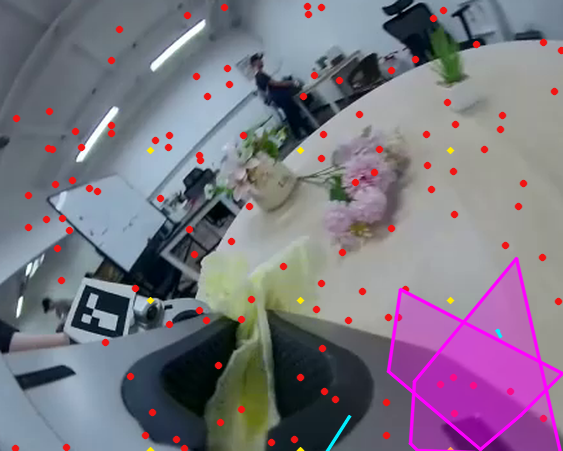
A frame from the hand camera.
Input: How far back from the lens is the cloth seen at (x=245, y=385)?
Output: 3.8in
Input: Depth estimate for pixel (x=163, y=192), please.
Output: 166.4in
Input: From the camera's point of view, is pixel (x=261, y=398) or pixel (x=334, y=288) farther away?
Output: Pixel (x=334, y=288)
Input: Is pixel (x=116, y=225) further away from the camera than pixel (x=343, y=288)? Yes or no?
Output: Yes
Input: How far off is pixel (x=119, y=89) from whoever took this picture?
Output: 103.4in
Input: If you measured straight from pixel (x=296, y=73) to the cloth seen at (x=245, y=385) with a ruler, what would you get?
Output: 210.4in
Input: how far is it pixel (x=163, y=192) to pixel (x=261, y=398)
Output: 201.0in
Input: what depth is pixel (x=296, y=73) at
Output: 155.3in
